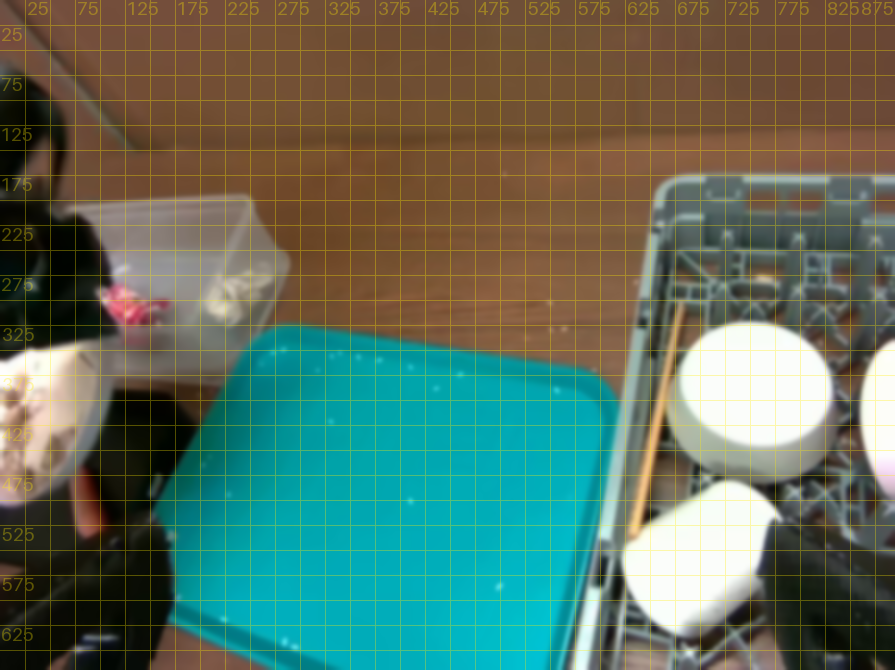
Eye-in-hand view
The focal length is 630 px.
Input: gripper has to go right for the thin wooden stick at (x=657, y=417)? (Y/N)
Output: Y
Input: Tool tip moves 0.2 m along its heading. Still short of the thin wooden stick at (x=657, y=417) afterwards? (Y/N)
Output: Y
